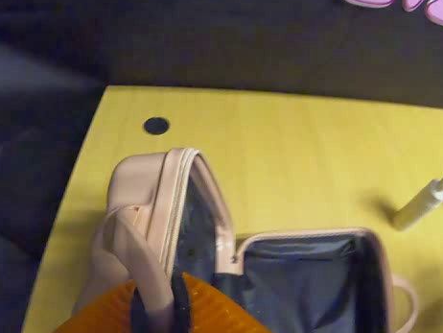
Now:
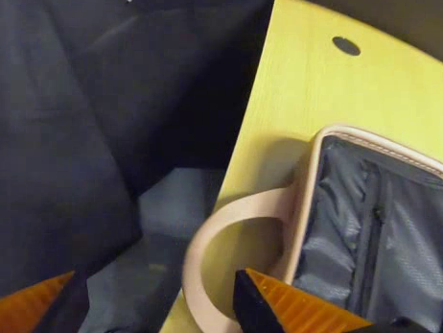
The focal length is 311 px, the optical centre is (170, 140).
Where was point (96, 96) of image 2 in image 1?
out of view
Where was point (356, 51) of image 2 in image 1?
[164, 128]
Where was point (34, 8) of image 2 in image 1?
out of view
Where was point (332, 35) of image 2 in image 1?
[145, 118]
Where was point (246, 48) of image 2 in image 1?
hidden
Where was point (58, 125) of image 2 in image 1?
out of view
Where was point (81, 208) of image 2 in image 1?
[13, 284]
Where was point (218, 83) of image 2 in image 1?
hidden
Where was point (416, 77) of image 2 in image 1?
[237, 125]
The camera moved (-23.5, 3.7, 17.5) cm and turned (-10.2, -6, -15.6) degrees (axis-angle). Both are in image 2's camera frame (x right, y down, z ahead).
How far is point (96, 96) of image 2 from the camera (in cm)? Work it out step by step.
Match in image 1: out of view, so can't triangulate
Depth by eye ≈ 50.7 cm
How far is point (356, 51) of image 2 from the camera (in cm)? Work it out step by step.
Match in image 1: (164, 128)
Lens distortion: too large to triangulate
Depth by eye ≈ 44.0 cm
